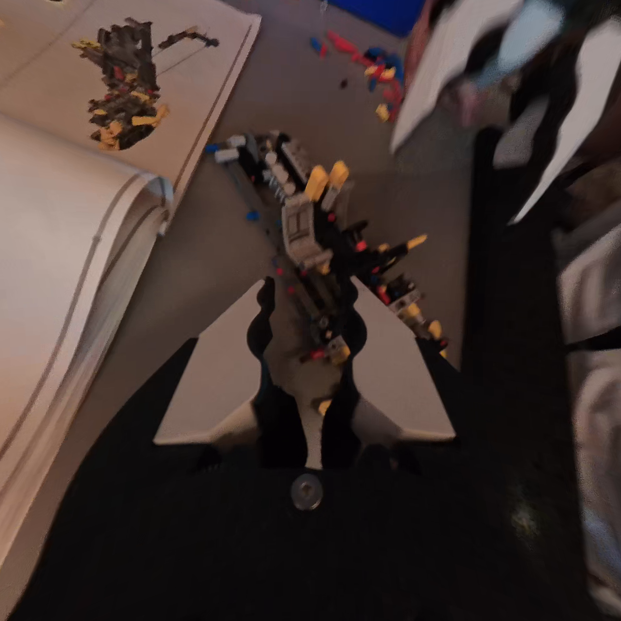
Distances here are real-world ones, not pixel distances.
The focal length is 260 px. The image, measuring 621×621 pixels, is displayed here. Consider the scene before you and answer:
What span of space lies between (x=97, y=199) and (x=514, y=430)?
293 millimetres

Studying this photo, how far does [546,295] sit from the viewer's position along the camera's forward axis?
0.251m

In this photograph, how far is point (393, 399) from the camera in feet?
0.237

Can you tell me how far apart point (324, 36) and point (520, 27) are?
9.92 inches

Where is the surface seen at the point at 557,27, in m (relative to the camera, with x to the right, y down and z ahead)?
(0.136, -0.156, 0.143)

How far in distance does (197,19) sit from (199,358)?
1.106ft

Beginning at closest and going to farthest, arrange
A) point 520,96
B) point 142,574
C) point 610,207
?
point 142,574 < point 520,96 < point 610,207

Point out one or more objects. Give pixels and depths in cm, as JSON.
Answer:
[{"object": "open white instruction booklet", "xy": [77, 235], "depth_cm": 12.2}]

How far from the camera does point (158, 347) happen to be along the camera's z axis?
153 mm

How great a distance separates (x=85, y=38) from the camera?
0.198 metres

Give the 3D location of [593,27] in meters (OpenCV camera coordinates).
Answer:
(0.147, -0.148, 0.136)

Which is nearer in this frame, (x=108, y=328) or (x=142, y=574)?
(x=142, y=574)

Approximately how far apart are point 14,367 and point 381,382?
0.549 ft

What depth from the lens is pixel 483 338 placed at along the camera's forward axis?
0.712ft

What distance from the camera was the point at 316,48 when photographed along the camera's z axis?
11.50 inches

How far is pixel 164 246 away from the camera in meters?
0.172

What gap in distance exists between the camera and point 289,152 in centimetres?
18.1

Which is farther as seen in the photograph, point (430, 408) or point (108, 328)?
point (108, 328)
